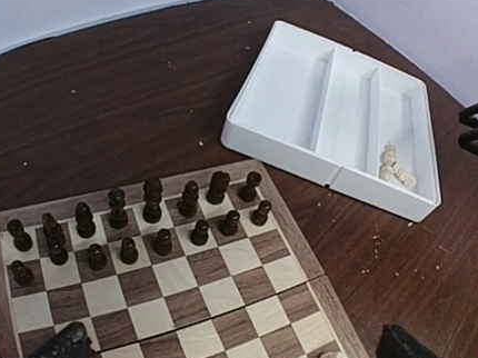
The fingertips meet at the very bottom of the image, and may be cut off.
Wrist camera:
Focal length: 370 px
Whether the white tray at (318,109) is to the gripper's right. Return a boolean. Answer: true
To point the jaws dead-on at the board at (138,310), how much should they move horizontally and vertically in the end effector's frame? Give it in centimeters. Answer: 7.6 centimeters left and 13.8 centimeters down
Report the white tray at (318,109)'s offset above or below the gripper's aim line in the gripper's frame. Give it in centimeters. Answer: 6.7 centimeters down
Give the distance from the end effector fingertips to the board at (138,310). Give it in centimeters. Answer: about 20.7 centimeters
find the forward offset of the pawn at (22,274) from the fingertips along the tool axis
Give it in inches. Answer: about 4.9 inches
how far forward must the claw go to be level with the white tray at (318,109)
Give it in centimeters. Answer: about 42.9 centimeters
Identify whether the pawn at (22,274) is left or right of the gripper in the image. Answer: left
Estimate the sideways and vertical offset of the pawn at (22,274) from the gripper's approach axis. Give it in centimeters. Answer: 16.5 centimeters left and 10.1 centimeters down
